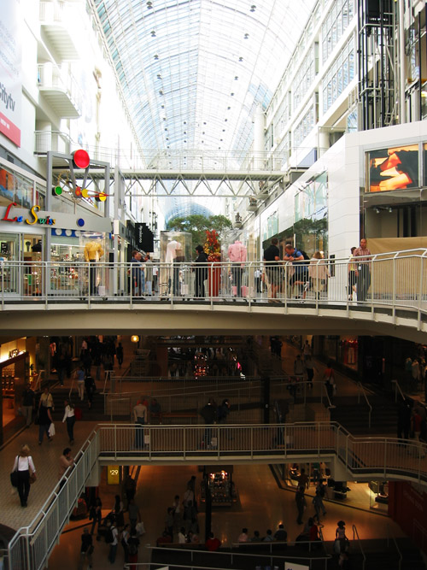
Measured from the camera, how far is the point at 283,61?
41.6 metres

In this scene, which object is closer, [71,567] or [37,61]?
[71,567]

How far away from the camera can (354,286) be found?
11.3m

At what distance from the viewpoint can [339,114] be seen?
28094 millimetres

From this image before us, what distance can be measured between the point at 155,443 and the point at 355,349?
10.8 m

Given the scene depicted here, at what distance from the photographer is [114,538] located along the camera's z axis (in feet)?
51.2

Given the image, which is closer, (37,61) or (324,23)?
(37,61)

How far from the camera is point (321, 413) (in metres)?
18.5

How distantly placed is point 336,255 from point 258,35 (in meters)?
29.4

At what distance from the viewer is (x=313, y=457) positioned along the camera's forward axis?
16969 mm

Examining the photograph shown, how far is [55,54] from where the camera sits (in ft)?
86.5

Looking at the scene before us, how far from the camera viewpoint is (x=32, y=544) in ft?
28.8

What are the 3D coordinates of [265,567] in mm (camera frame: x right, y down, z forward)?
(1480, 8071, 14391)

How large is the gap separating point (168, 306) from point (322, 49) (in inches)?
936

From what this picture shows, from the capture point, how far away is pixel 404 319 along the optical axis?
8891 mm

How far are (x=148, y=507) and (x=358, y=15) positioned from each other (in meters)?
22.4

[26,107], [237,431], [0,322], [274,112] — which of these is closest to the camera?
[0,322]

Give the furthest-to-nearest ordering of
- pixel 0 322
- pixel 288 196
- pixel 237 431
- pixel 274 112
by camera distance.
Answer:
1. pixel 274 112
2. pixel 288 196
3. pixel 237 431
4. pixel 0 322

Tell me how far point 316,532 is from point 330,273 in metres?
9.01

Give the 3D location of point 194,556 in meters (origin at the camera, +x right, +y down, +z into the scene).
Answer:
(-0.57, 8.05, 14.90)

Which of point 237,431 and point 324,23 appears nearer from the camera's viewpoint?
point 237,431

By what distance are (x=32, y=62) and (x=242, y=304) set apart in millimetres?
16146

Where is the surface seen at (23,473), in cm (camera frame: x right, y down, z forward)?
(-401, 396, 1060)
